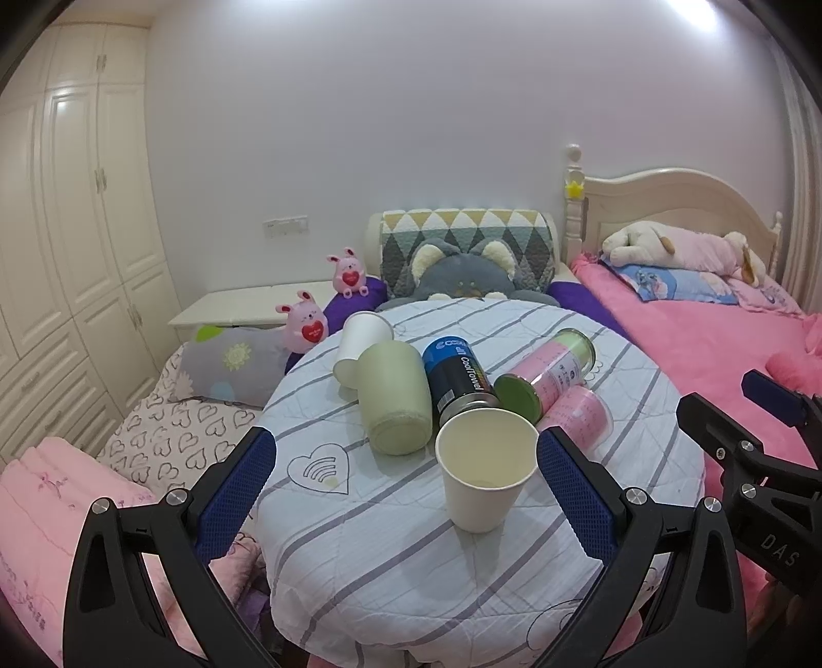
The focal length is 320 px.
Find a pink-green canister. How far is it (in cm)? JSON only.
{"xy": [560, 363], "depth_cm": 30.2}
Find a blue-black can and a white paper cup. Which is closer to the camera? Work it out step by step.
Blue-black can: pixel (458, 381), depth ≈ 29.8 cm
White paper cup: pixel (366, 328), depth ≈ 39.5 cm
Compare the depths: 29.8 < 39.5
Closer to the camera: blue-black can
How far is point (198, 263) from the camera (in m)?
1.504
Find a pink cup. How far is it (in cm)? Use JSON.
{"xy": [578, 411], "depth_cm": 24.2}
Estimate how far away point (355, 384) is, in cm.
37.1
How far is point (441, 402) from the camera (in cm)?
29.5
